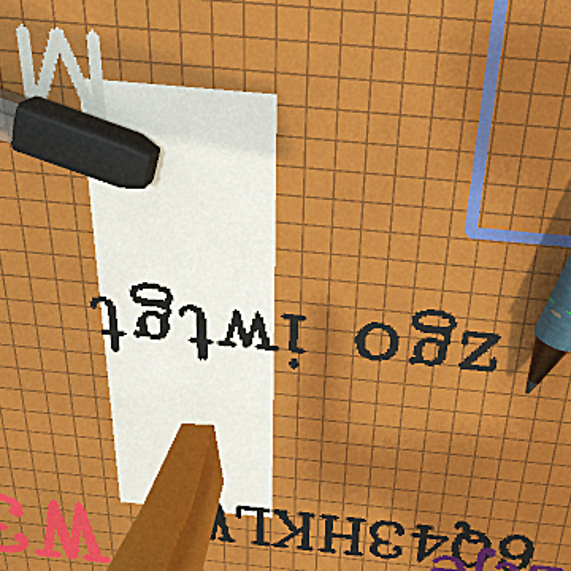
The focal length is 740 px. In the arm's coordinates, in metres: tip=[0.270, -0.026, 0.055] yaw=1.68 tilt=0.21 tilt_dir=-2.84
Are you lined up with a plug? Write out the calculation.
Plug: at (62, 135)
Where the gripper would land: (438, 248)
Gap right in the image: about -0.102 m
Gap up in the image: about 0.033 m
Image right, in the arm's axes = (cos(yaw), sin(yaw)) = (cos(1.68), sin(1.68)) = (-0.109, 0.994)
Image up, in the arm's axes = (-sin(yaw), cos(yaw)) = (-0.994, -0.109)
Move = gap right * image right + gap up * image up = -0.102 * (-0.109, 0.994) + 0.033 * (-0.994, -0.109) = (-0.022, -0.105) m
Goal = tip + move = (0.270, -0.026) + (-0.022, -0.105) = (0.248, -0.131) m
Distance to move = sqrt((-0.022)^2 + (-0.105)^2) = 0.107 m
Lined up (within 0.02 m)? 0.107 >= 0.02, so no
